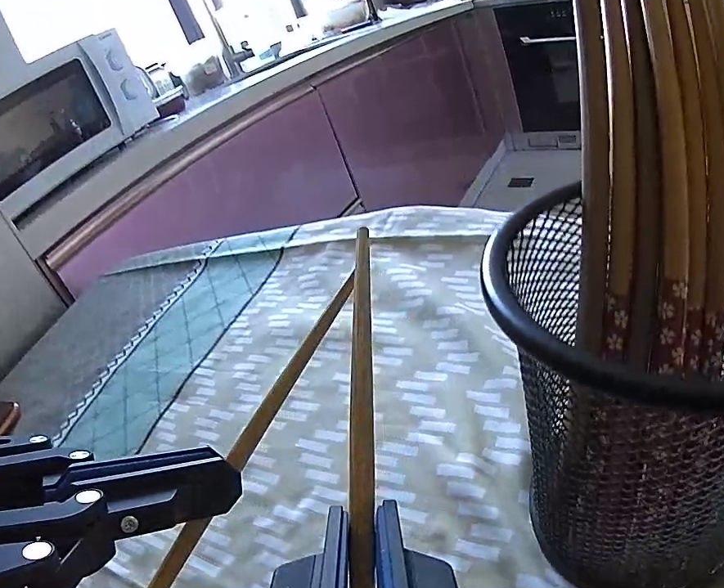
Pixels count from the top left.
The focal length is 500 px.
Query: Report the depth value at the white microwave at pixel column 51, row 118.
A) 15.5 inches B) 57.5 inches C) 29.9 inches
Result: C) 29.9 inches
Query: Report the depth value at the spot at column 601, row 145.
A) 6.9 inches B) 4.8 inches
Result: B) 4.8 inches
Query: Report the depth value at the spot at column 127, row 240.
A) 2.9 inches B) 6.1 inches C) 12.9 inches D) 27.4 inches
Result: D) 27.4 inches
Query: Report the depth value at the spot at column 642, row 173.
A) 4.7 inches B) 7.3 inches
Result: A) 4.7 inches
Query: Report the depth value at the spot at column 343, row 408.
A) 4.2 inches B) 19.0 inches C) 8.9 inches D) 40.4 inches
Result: C) 8.9 inches
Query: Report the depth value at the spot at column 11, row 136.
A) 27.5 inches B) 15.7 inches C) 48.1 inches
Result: A) 27.5 inches
